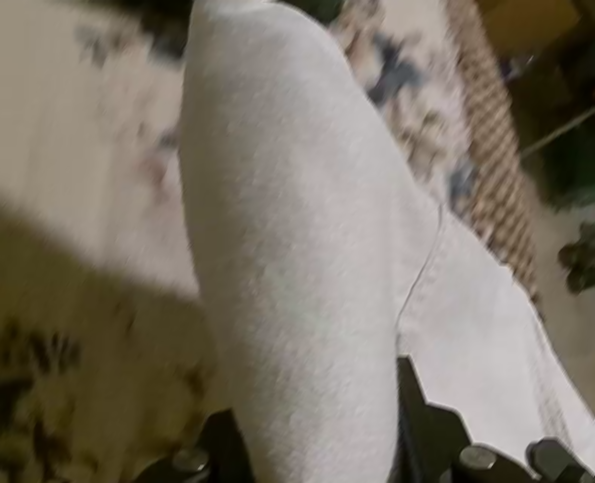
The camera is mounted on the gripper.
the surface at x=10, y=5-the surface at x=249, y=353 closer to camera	the surface at x=249, y=353
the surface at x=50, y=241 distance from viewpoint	258 millimetres
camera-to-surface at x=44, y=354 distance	245 millimetres
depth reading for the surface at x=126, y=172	296 millimetres
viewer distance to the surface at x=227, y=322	95 millimetres
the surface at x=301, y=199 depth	101 millimetres
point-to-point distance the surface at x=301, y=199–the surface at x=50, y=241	221 millimetres
